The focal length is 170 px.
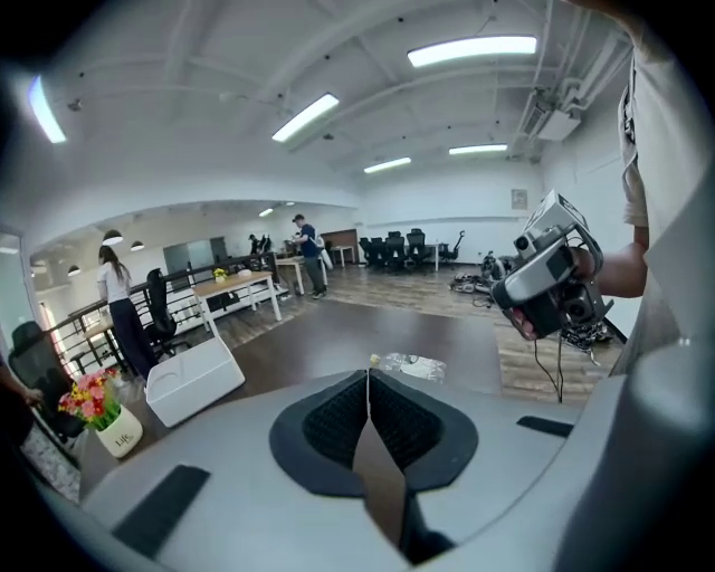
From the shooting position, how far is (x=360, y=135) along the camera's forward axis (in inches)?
119.80

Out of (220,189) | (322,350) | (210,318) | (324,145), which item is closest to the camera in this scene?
(322,350)

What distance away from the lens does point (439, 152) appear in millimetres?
3713

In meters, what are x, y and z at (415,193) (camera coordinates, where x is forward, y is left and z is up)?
(4.627, -1.506, 2.813)

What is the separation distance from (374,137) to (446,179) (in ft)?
7.51

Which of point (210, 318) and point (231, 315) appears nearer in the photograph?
point (210, 318)

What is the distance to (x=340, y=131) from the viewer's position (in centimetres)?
281.6

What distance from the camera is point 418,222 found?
16.082 feet

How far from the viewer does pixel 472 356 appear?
1.277 feet

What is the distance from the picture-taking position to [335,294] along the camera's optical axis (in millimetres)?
3364

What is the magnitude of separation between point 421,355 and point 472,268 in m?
4.81

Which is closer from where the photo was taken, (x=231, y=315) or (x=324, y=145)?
(x=231, y=315)

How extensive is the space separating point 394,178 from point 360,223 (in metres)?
1.95

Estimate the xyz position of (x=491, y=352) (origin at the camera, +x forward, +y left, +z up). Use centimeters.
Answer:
(38.6, -34.6, -18.1)

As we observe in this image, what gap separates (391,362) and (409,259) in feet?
15.07

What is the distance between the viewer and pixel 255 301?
2.98 m

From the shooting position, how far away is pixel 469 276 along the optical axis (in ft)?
10.47

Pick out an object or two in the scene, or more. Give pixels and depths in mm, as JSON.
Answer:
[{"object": "bottle", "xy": [411, 363], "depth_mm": 350}]
